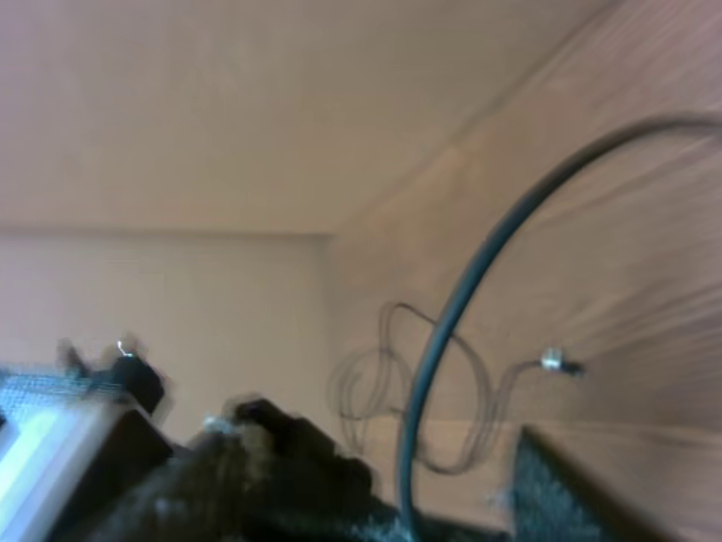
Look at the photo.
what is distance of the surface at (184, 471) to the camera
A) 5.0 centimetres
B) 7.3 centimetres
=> B)
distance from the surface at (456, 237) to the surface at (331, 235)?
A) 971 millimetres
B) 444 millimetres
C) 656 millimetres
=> B)
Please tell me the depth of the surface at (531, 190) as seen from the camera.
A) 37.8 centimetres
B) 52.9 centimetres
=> B)
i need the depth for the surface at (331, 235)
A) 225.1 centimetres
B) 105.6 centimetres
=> B)
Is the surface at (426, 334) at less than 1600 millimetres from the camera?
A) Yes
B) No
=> A)
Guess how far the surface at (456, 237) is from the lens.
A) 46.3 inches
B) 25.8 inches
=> B)
